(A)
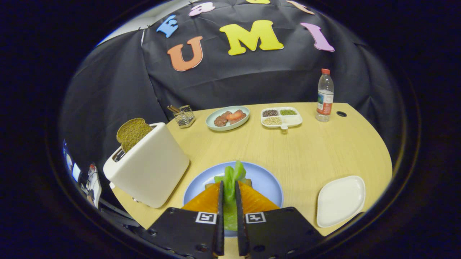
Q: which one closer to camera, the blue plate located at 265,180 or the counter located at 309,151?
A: Pretty sure it's the blue plate.
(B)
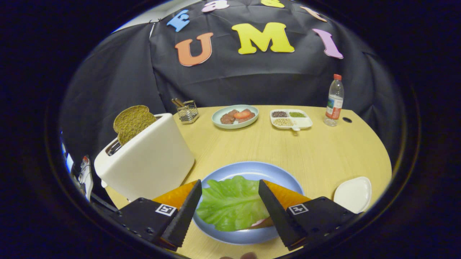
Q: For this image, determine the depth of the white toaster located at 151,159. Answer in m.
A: It's about 0.157 m away.
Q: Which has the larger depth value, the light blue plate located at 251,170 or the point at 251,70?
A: The farther one is the point at 251,70.
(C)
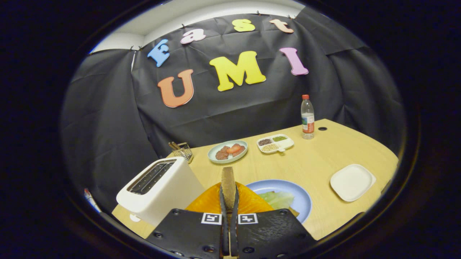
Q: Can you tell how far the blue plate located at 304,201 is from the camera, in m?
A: I'd say 0.171 m.
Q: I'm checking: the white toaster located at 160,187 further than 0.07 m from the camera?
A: yes
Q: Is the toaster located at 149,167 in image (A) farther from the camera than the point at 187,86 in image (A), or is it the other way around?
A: The point at 187,86 in image (A) is farther.
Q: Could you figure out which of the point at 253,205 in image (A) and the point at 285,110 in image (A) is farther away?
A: The point at 285,110 in image (A) is the farther one.
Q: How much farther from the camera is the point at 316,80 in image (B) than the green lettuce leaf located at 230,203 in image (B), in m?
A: 0.360 m.
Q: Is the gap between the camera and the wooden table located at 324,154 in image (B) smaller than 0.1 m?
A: no
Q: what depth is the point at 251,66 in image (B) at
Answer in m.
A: 0.602 m.
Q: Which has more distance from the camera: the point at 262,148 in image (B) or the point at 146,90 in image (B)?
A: the point at 146,90 in image (B)
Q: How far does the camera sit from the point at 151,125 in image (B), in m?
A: Looks like 0.171 m.
